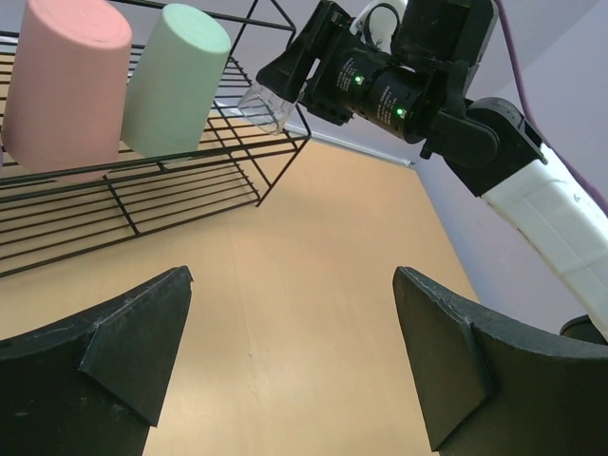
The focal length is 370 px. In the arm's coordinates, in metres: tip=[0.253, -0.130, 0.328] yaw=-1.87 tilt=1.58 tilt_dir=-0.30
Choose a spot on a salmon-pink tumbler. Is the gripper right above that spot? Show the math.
Salmon-pink tumbler: at (64, 109)
Spot straight below the gripper: (127, 427)
Error right in the image ≈ -0.129 m
Error up in the image ≈ 0.149 m
Image right, in the arm's axes = (cos(yaw), sin(yaw)) = (cos(-1.87), sin(-1.87)) = (-0.295, -0.956)
Image up, in the arm's axes = (-sin(yaw), cos(yaw)) = (0.956, -0.295)
Move = error right × image right + error up × image up = -0.129 × (-0.295, -0.956) + 0.149 × (0.956, -0.295) = (0.180, 0.079) m
New position = tip + move = (0.253, -0.130) + (0.180, 0.079) = (0.433, -0.051) m
Length of the move = √(0.180² + 0.079²) = 0.197 m
Lined up (within 0.02 m)? 0.197 ≥ 0.02, so no
